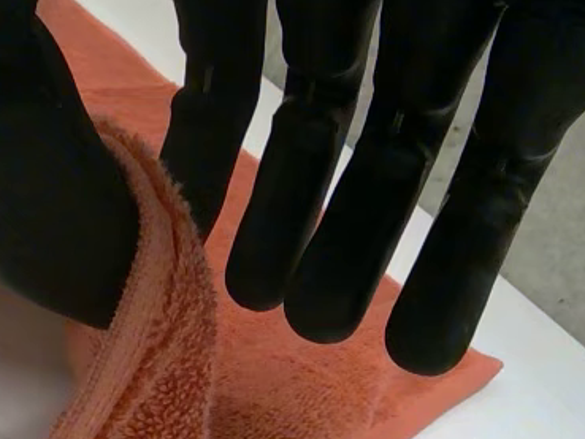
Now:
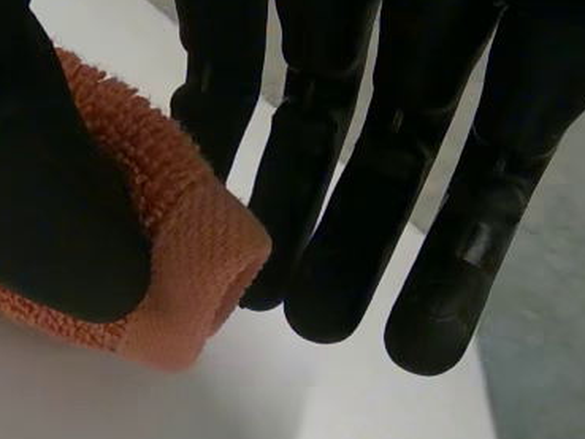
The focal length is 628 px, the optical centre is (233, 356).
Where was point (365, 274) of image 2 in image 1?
on the gripper
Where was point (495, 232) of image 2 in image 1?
on the gripper
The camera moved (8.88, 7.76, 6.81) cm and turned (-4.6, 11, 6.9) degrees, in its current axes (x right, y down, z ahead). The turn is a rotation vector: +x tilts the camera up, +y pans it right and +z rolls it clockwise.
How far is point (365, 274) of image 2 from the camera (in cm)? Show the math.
Same point in image 1: it moves with the camera, so can't triangulate
Estimated depth ≈ 12.7 cm
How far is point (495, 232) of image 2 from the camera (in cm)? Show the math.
Same point in image 1: it moves with the camera, so can't triangulate
Estimated depth ≈ 11.6 cm
